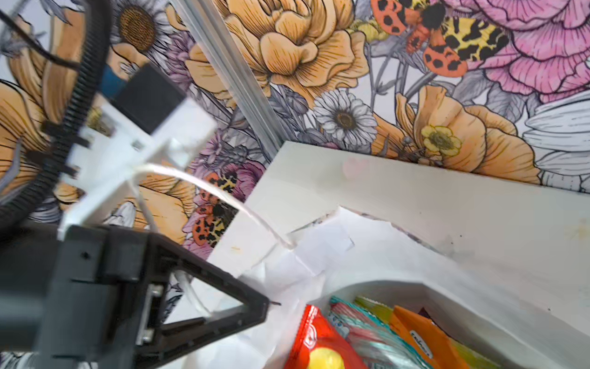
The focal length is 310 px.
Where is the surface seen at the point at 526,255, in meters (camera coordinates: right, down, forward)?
(0.286, 0.082, 0.359)

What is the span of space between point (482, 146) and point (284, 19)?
317 mm

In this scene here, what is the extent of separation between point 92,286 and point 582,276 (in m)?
0.456

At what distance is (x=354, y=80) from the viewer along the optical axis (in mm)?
465

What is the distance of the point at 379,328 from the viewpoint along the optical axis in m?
0.215

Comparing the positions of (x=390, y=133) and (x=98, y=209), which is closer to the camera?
(x=98, y=209)

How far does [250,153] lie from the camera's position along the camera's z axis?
660mm

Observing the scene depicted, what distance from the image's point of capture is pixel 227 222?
64.3 centimetres

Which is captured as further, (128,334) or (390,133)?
(390,133)

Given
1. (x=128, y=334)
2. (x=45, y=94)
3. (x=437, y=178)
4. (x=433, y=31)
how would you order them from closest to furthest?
(x=128, y=334) → (x=433, y=31) → (x=45, y=94) → (x=437, y=178)

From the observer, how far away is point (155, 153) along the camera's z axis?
6.69 inches

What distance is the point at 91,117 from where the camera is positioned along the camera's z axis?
16.5 centimetres

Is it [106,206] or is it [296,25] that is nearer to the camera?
[106,206]

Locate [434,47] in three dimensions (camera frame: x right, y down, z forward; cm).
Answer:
(16.0, -14.3, 36.2)

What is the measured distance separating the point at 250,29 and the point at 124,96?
386mm

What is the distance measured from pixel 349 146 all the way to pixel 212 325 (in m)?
0.449

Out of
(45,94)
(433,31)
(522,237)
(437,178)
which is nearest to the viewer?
(433,31)

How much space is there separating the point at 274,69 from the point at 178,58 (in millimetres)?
148

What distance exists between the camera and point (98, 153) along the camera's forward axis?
16.2cm

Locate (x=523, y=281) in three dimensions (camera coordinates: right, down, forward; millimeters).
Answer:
(273, 107, 344)

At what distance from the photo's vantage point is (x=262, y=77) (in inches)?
22.88

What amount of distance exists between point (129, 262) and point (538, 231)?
0.445m

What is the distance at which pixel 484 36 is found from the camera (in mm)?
322
